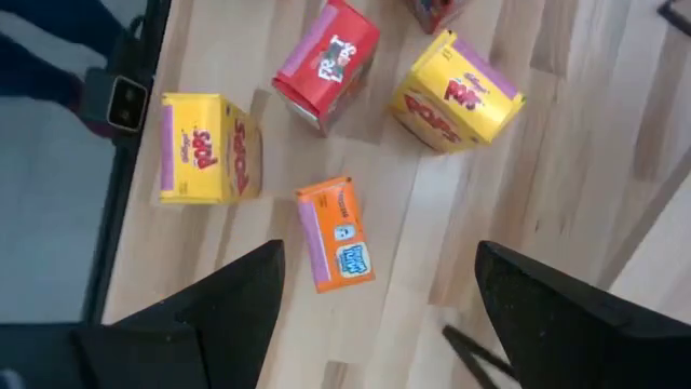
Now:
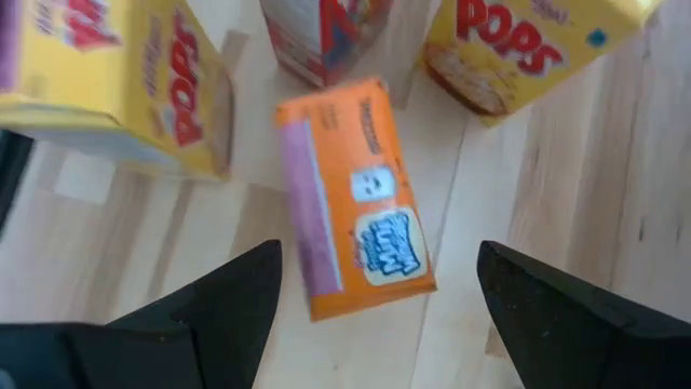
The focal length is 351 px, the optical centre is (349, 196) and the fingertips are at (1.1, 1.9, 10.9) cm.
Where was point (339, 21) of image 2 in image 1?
[330, 113]
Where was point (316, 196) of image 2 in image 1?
[318, 237]
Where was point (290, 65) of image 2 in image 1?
[299, 119]
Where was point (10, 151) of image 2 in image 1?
[120, 175]
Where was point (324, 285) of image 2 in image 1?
[322, 277]
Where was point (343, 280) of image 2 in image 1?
[331, 275]
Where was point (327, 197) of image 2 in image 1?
[323, 238]
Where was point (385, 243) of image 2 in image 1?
[350, 259]
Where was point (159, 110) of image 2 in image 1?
[231, 181]
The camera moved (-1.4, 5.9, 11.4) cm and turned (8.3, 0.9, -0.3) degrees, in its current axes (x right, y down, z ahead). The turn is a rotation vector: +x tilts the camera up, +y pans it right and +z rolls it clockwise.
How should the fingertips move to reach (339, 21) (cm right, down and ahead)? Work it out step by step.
Match in image 1: (330, 113)
Lens distortion: small
Without the rotation = (330, 113) rotated by (-8.3, -0.9, 0.3) degrees = (325, 165)
Disparity in y = 165 - 21 = 144 px
Pixels from centre = 165 - 196 = -31 px
Depth = (focal length × move down - pixels from centre × move ahead) / disparity = (351 × 5.9 - (-31) × 11.4) / 144 = (2070.9 - (-353.4)) / 144 = 2424.3 / 144 = 16.8 cm
Right of the camera = (x - centre x) × depth / focal length = (339 - 349) × 16.8 / 351 = -0.5 cm
Down from the camera = (y - centre y) × depth / focal length = (21 - 196) × 16.8 / 351 = -8.4 cm
Offset = (right, down, depth) - fingertips = (-0.5, -8.4, 16.8) - (1.1, 1.9, 10.9) = (-1.6, -10.3, 5.9) cm
Between the fingers? no
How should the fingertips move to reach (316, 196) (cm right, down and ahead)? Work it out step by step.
Match in image 1: (318, 237)
Lens distortion: small
Without the rotation = (318, 237) rotated by (-8.3, -0.9, 0.3) degrees = (311, 290)
Disparity in y = 290 - 196 = 94 px
Pixels from centre = 290 - 196 = 94 px
Depth = (focal length × move down - pixels from centre × move ahead) / disparity = (351 × 5.9 - 94 × 11.4) / 94 = (2070.9 - 1071.6) / 94 = 999.3 / 94 = 10.6 cm
Right of the camera = (x - centre x) × depth / focal length = (316 - 349) × 10.6 / 351 = -1.0 cm
Down from the camera = (y - centre y) × depth / focal length = (196 - 196) × 10.6 / 351 = 0.0 cm
Offset = (right, down, depth) - fingertips = (-1.0, 0.0, 10.6) - (1.1, 1.9, 10.9) = (-2.1, -1.9, -0.3) cm
Between the fingers? no
